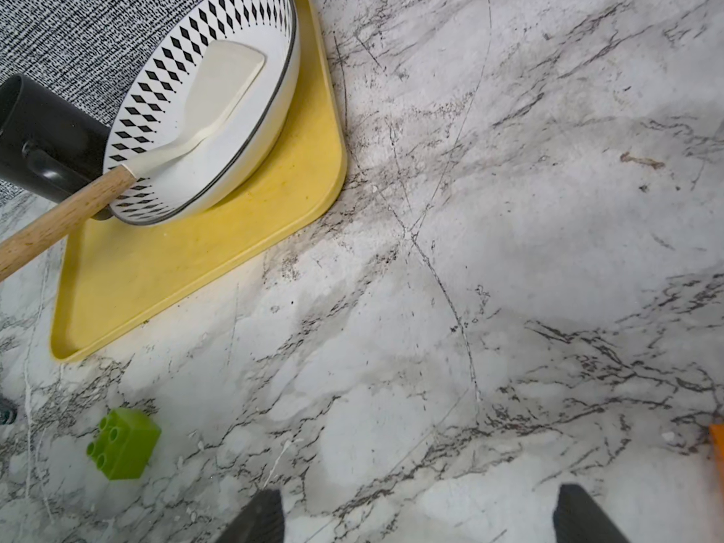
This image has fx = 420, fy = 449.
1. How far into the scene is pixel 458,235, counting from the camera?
21.8 cm
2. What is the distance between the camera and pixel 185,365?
30.7 cm
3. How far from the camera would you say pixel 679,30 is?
18.6 cm
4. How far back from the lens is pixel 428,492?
18.3 cm
